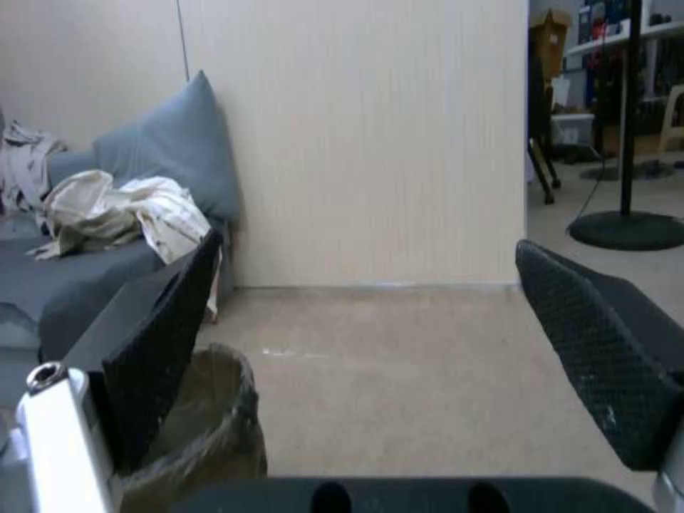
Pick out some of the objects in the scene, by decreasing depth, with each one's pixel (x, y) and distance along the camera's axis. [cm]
grey cloth: [24, 182], 159.6 cm
black round-base stand: [636, 231], 141.1 cm
beige cloth: [85, 211], 133.9 cm
blue-grey pillow: [184, 140], 133.0 cm
grey cloth: [56, 301], 85.4 cm
grey sofa: [46, 306], 83.2 cm

